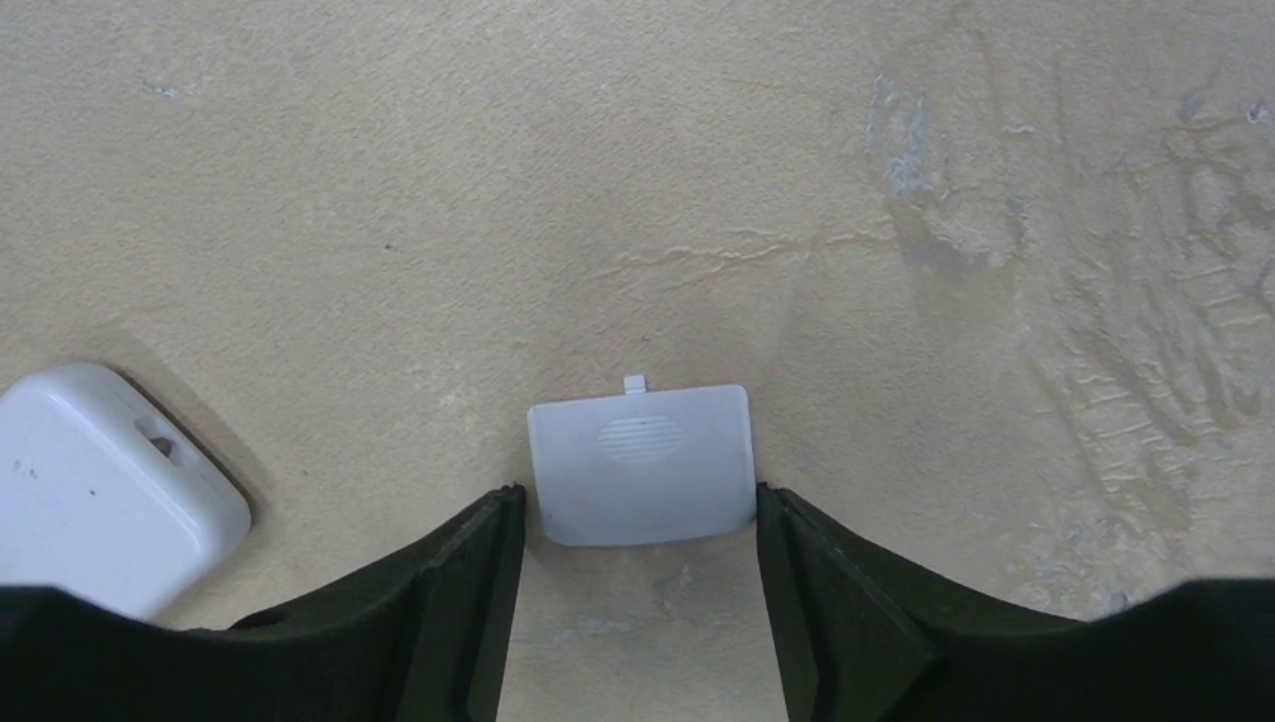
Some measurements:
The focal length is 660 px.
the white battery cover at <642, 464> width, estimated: 2.0 inches
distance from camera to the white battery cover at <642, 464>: 5.9 inches
